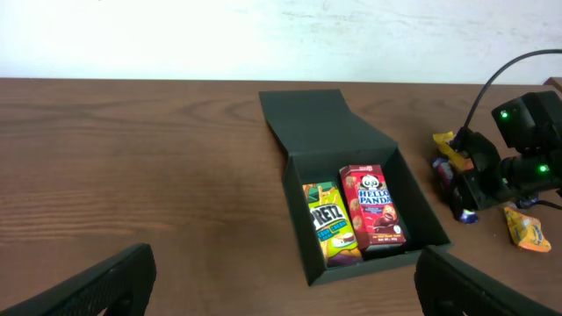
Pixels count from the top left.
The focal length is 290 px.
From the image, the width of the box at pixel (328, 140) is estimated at 211 millimeters.
